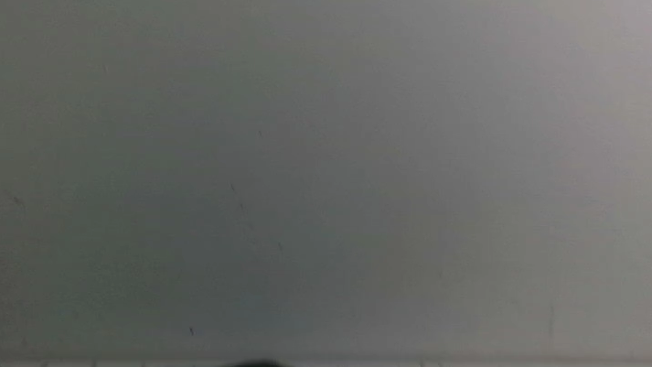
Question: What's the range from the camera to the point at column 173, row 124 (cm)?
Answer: 59.0

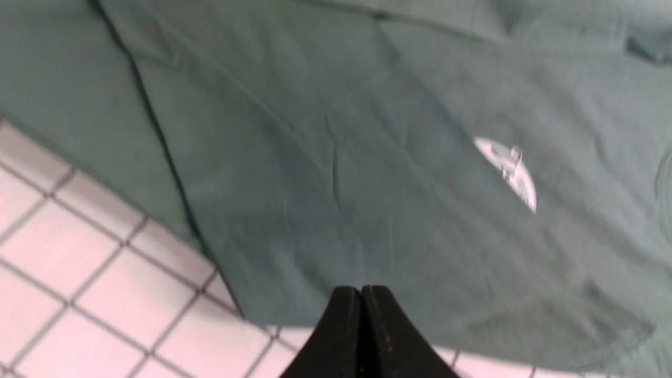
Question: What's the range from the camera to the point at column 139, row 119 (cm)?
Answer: 28.1

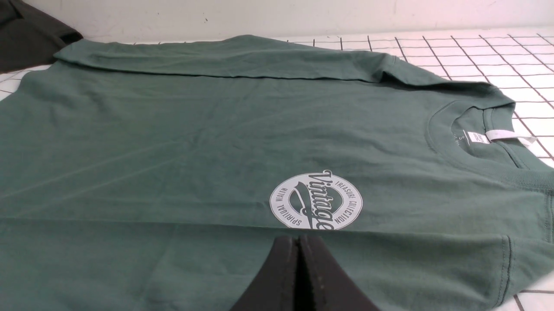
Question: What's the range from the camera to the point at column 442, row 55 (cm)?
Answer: 67.1

